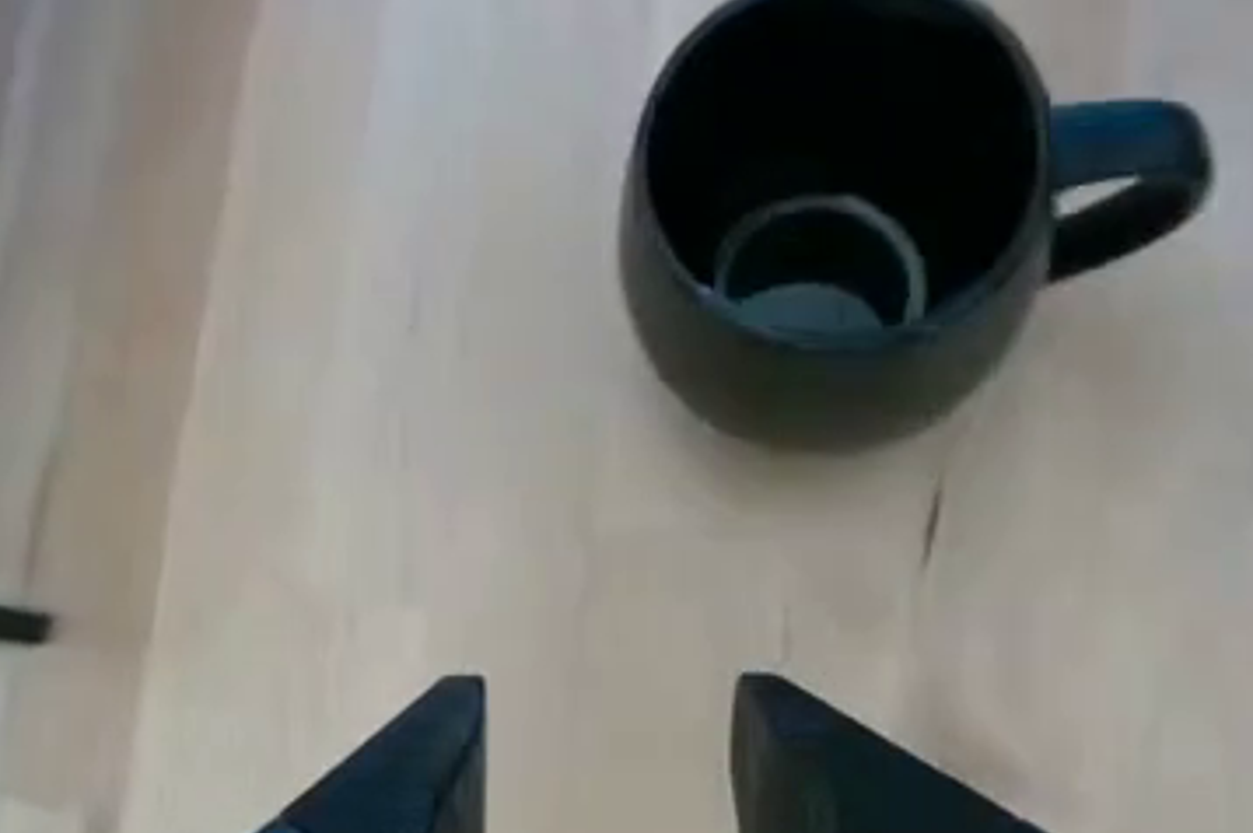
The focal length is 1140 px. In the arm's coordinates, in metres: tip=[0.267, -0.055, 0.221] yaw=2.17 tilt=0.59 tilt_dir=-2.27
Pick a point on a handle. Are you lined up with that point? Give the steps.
Handle: at (1114, 138)
Where the gripper would land: (678, 751)
Error right in the image: about 0.102 m
Error up in the image: about 0.129 m
Image right, in the arm's axes = (cos(yaw), sin(yaw)) = (cos(2.17), sin(2.17)) = (-0.564, 0.826)
Image up, in the arm's axes = (-sin(yaw), cos(yaw)) = (-0.826, -0.564)
Move = error right * image right + error up * image up = 0.102 * (-0.564, 0.826) + 0.129 * (-0.826, -0.564) = (-0.164, 0.011) m
New position = tip + move = (0.267, -0.055) + (-0.164, 0.011) = (0.103, -0.044) m
Distance to move = sqrt((-0.164)^2 + 0.011^2) = 0.164 m
Lined up (within 0.02 m)? 0.164 >= 0.02, so no
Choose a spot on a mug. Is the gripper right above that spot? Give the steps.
Mug: at (859, 155)
Where the gripper would land: (678, 751)
Error right in the image: about 0.055 m
Error up in the image: about 0.154 m
Image right, in the arm's axes = (cos(yaw), sin(yaw)) = (cos(2.17), sin(2.17)) = (-0.564, 0.826)
Image up, in the arm's axes = (-sin(yaw), cos(yaw)) = (-0.826, -0.564)
Move = error right * image right + error up * image up = 0.055 * (-0.564, 0.826) + 0.154 * (-0.826, -0.564) = (-0.158, -0.041) m
New position = tip + move = (0.267, -0.055) + (-0.158, -0.041) = (0.109, -0.096) m
Distance to move = sqrt((-0.158)^2 + (-0.041)^2) = 0.163 m
Lined up (within 0.02 m)? 0.163 >= 0.02, so no
